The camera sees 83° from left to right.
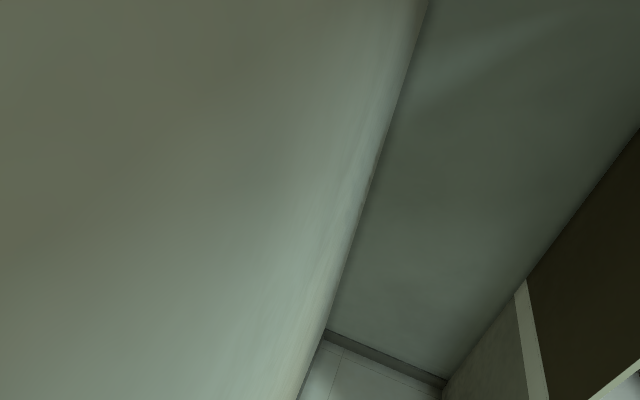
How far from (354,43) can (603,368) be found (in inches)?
39.75

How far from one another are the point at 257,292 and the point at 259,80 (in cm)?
21.5

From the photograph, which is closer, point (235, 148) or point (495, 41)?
point (235, 148)

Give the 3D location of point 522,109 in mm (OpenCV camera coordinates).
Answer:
(653, -292, 1159)

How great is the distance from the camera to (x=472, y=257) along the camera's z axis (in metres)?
1.495

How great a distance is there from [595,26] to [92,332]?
4.335 feet

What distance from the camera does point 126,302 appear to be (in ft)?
0.482

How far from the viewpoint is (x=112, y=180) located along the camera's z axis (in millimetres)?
117

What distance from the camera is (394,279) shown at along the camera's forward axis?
66.75 inches

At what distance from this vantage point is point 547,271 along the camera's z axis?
1.308 m

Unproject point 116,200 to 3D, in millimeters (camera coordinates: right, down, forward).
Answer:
(-69, 0, 122)

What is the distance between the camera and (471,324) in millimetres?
1677

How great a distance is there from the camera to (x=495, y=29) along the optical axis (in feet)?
3.530

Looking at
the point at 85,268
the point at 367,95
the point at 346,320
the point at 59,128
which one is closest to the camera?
the point at 59,128

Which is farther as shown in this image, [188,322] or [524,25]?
[524,25]

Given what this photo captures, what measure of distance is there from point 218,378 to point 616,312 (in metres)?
1.026

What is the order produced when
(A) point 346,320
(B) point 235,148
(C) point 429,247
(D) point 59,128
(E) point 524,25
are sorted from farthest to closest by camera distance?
(A) point 346,320, (C) point 429,247, (E) point 524,25, (B) point 235,148, (D) point 59,128

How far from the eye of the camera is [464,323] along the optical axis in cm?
168.8

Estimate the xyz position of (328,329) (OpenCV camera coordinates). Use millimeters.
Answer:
(48, 735, 2039)

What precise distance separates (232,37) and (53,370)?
141 mm

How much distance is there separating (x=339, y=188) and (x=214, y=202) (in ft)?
1.482

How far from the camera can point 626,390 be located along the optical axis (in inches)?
43.79

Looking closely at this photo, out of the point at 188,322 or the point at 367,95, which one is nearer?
the point at 188,322
